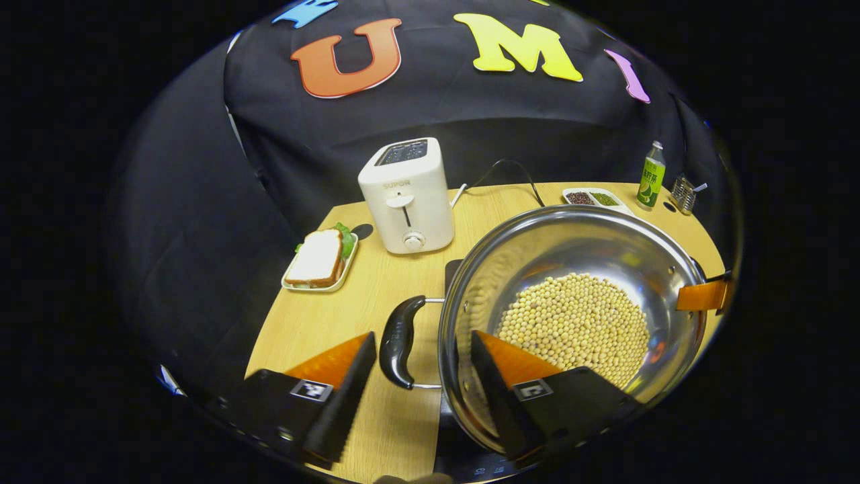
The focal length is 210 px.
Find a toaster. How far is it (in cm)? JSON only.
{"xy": [406, 197], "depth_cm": 26.6}
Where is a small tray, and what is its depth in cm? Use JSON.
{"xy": [337, 284], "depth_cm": 30.1}
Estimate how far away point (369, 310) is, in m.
0.28
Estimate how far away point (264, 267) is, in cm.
52.5
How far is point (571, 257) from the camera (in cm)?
20.0
